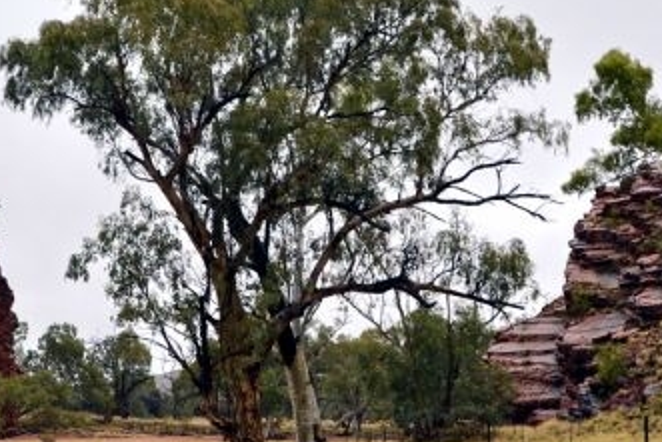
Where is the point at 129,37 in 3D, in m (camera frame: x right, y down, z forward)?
(-5.21, -4.74, 22.30)

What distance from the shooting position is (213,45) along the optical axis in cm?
2245

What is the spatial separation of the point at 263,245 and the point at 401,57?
699 cm

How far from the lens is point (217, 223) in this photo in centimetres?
2507

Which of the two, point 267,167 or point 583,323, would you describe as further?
point 583,323

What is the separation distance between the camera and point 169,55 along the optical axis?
73.1 feet

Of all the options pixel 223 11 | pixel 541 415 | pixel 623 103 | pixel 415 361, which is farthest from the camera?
pixel 541 415

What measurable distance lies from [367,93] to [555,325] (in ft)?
156

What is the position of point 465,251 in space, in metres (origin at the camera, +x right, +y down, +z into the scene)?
(4.10, 0.88, 28.36)

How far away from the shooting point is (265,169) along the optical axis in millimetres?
24167

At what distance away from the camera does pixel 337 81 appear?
26978mm

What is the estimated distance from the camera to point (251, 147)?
23119 millimetres

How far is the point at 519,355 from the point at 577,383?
969 cm

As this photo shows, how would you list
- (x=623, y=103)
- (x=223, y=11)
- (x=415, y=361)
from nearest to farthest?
(x=223, y=11)
(x=623, y=103)
(x=415, y=361)

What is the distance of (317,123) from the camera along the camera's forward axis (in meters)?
23.1

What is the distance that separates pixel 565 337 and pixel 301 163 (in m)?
37.2

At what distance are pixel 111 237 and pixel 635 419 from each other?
87.7ft

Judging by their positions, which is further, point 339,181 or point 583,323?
point 583,323

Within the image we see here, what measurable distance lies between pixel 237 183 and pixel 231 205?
123cm

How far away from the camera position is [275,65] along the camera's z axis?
25.9m

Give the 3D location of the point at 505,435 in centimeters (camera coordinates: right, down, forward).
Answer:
(805, 995, 4386)

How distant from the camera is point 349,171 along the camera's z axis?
24.1 metres

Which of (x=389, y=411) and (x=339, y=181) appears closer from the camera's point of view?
(x=339, y=181)
